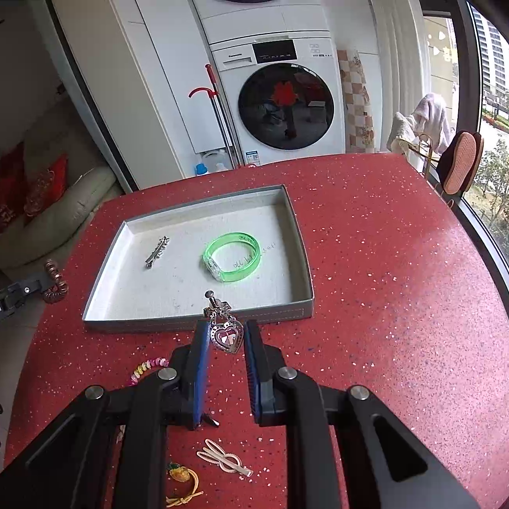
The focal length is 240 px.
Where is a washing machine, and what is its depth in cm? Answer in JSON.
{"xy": [280, 82], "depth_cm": 88.9}
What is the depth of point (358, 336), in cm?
21.4
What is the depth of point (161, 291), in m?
0.321
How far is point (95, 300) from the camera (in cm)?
31.4
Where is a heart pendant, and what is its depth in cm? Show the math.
Pixel: (228, 334)
Opposite edges: (226, 320), (226, 352)
Apparent span = 352 - 320 = 32 px
Actual span ≈ 1.8 cm
Depth = focal length · actual span / apparent span = 240 · 1.8 / 32 = 13.5 cm
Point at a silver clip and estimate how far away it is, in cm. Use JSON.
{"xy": [165, 239], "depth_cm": 38.4}
